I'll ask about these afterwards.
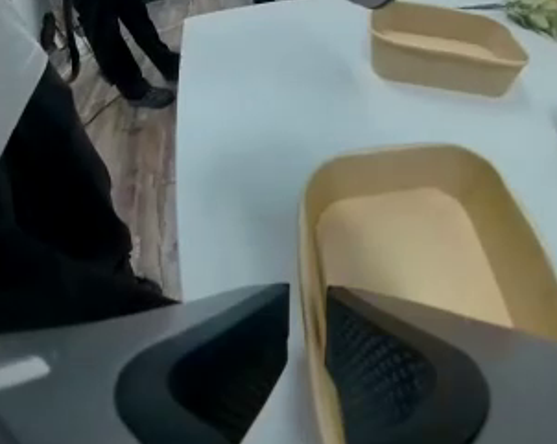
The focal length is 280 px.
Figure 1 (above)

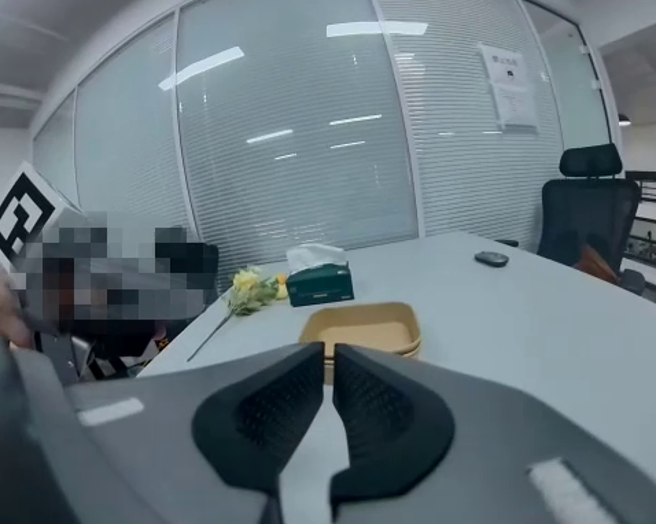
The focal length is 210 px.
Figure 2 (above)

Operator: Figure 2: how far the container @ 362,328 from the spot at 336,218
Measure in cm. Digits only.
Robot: 61.9
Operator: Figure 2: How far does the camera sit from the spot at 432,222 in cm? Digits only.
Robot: 87.9
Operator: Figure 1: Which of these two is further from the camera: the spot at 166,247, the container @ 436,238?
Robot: spot at 166,247
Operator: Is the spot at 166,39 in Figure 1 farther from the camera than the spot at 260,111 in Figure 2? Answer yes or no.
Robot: Yes.
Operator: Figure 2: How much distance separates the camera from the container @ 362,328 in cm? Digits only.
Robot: 36.1
